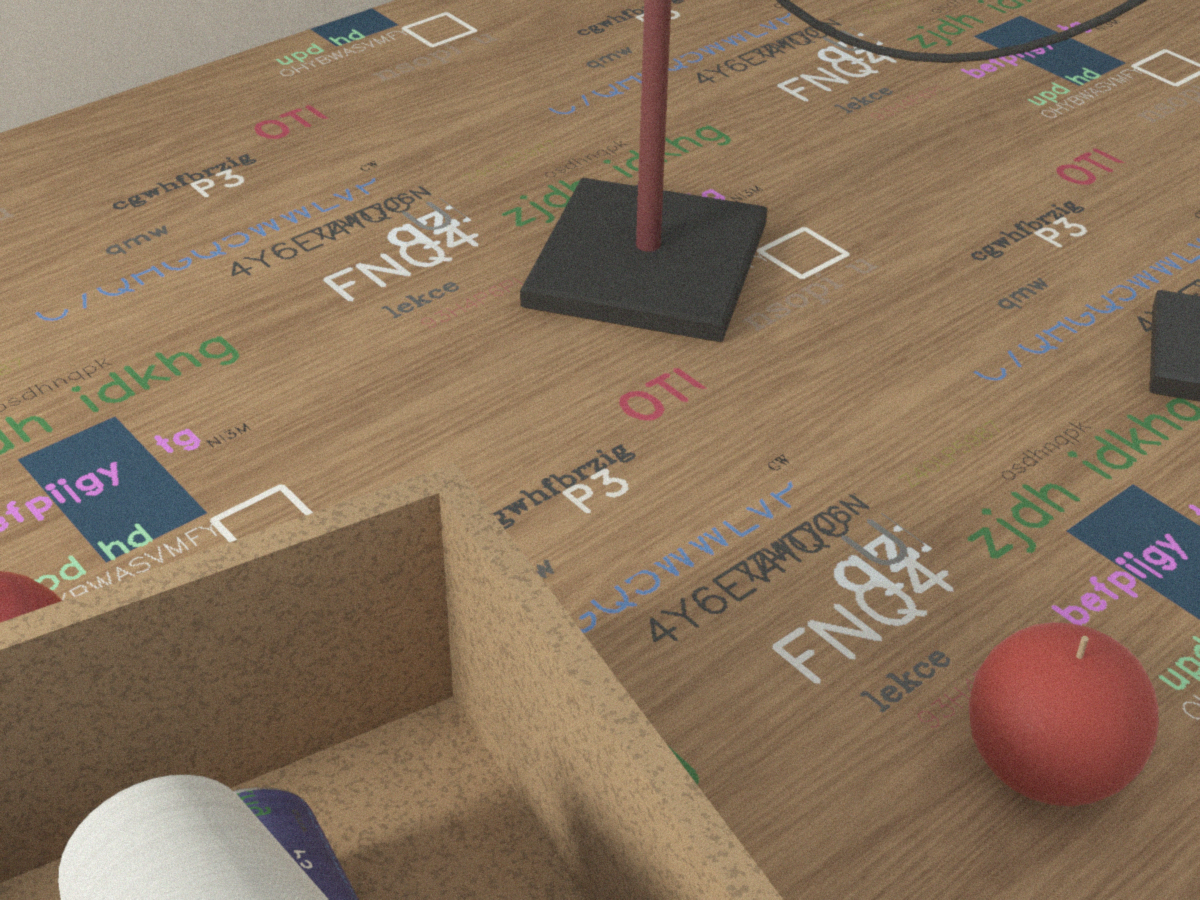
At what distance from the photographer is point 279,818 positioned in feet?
1.869

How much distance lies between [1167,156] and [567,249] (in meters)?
0.405

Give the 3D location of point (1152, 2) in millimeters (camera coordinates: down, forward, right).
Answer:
(-332, 1211, 410)

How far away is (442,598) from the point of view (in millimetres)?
652

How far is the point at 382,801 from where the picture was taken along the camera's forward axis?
2.135 ft

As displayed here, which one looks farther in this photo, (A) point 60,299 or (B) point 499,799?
(A) point 60,299

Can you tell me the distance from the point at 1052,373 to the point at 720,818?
448mm

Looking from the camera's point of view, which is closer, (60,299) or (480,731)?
(480,731)

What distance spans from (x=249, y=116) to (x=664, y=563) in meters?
0.485

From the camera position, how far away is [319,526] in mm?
601

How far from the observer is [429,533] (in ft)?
2.054

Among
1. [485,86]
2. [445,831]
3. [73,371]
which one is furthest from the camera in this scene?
[485,86]

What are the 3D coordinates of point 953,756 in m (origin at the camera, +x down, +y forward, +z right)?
(0.127, 0.676, 0.146)

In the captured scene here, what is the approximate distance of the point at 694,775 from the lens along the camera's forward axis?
0.667 metres

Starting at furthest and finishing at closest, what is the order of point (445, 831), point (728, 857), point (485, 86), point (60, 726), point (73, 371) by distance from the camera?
point (485, 86) → point (73, 371) → point (445, 831) → point (60, 726) → point (728, 857)

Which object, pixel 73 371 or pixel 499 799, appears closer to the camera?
pixel 499 799

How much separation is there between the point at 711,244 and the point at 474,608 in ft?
1.230

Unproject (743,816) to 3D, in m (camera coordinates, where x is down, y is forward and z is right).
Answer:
(0.146, 0.652, 0.057)

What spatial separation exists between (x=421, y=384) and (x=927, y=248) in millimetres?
316

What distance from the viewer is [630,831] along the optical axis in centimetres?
54.6

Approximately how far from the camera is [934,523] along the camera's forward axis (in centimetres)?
78.2

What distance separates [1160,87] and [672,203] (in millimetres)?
383

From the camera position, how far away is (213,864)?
1.533 ft
